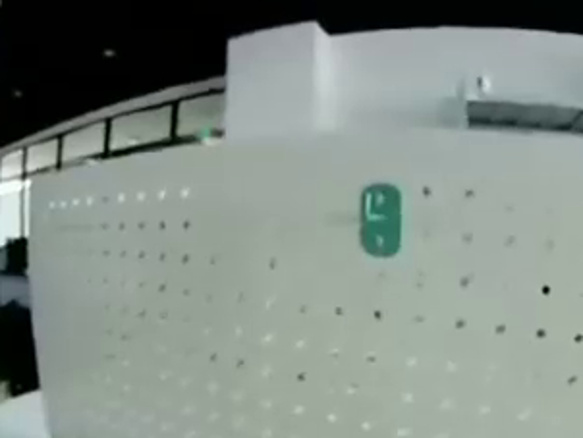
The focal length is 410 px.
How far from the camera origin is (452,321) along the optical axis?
8.85 inches

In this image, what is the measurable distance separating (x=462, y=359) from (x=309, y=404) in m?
0.110

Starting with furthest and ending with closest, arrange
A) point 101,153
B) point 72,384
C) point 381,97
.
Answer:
1. point 101,153
2. point 381,97
3. point 72,384

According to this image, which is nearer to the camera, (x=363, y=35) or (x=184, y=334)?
(x=184, y=334)

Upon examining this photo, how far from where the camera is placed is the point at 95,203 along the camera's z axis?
36.7cm

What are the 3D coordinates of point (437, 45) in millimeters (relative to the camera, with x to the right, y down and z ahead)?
(1001, -1228, 2525)

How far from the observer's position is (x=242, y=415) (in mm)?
287

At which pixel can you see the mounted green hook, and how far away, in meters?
(381, 220), 0.246 meters

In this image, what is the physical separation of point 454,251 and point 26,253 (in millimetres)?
2893

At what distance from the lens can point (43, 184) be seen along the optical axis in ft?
1.365

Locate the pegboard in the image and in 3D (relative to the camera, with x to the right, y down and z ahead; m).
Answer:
(410, 354), at (0.075, 0.081, 0.235)

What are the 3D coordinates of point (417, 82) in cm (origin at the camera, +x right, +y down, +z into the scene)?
(85.1, -94.8, 257.8)

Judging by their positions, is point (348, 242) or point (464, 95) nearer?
point (348, 242)

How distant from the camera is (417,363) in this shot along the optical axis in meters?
0.232

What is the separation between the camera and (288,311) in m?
0.272

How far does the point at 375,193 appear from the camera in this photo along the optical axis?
248 mm

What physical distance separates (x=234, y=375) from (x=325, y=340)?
0.269 ft

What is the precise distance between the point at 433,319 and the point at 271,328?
0.369 feet

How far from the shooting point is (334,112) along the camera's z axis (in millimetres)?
2807
